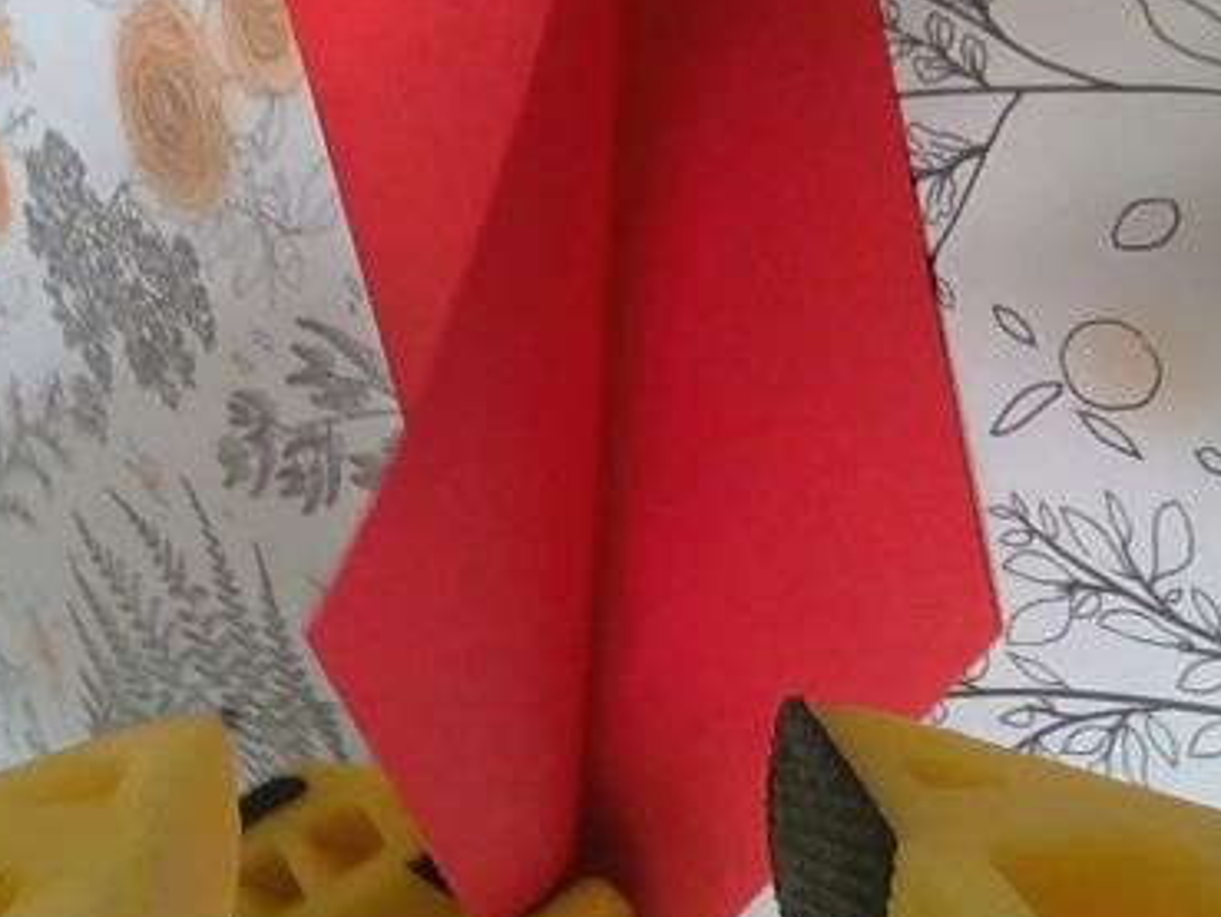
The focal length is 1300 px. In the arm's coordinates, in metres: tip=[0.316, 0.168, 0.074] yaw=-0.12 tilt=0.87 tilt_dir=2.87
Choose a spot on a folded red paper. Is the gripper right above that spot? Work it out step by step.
Folded red paper: pixel (719, 316)
Spot straight below the gripper: (971, 493)
Error right in the picture ≈ -0.031 m
Error up in the picture ≈ 0.011 m
Picture right, in the arm's axes = (cos(yaw), sin(yaw)) = (cos(-0.12), sin(-0.12)) = (0.993, -0.120)
Picture up, in the arm's axes = (-sin(yaw), cos(yaw)) = (0.120, 0.993)
Move = error right * picture right + error up * picture up = -0.031 * (0.993, -0.120) + 0.011 * (0.120, 0.993) = (-0.029, 0.015) m
Target = tip + move = (0.316, 0.168) + (-0.029, 0.015) = (0.287, 0.183) m
Distance to move = sqrt((-0.029)^2 + 0.015^2) = 0.033 m
Lined up (within 0.02 m)? 0.033 >= 0.02, so no
